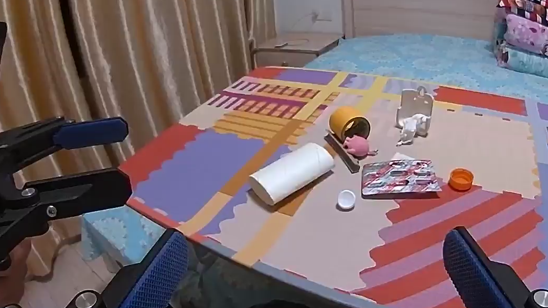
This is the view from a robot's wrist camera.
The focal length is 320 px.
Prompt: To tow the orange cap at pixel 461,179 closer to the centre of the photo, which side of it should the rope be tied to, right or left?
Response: left

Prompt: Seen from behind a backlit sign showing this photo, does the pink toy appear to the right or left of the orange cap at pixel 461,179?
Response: right

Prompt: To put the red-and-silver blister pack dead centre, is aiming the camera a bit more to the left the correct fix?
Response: no

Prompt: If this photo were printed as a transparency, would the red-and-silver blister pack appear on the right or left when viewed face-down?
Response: left

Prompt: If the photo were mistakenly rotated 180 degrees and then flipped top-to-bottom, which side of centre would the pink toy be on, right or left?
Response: left

